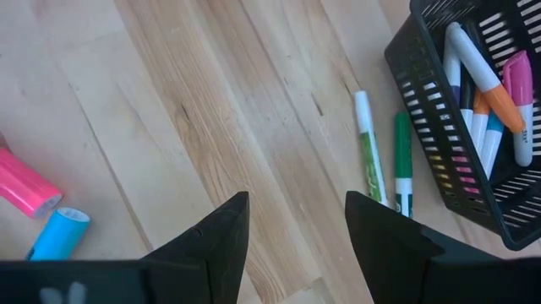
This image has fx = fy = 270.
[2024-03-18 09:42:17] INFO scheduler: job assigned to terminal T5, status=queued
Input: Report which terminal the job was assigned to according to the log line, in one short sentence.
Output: The job was assigned to terminal T5.
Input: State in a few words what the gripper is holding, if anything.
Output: Nothing, it's empty
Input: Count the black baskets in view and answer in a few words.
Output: One black basket
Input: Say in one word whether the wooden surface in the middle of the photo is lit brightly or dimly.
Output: Brightly
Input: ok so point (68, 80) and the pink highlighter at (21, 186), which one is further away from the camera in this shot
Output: point (68, 80)
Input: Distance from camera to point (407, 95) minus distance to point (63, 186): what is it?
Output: roughly 3.8 cm
